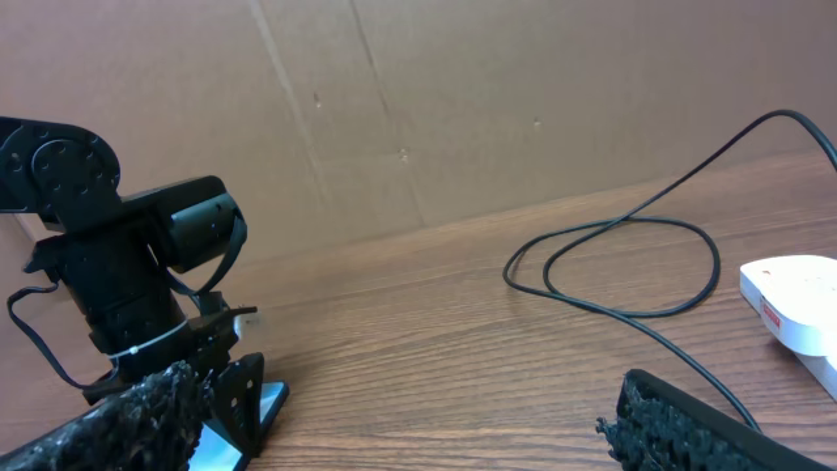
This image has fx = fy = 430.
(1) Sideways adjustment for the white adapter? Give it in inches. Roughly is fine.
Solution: 10 in right
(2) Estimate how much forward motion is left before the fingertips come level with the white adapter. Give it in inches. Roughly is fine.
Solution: 7 in
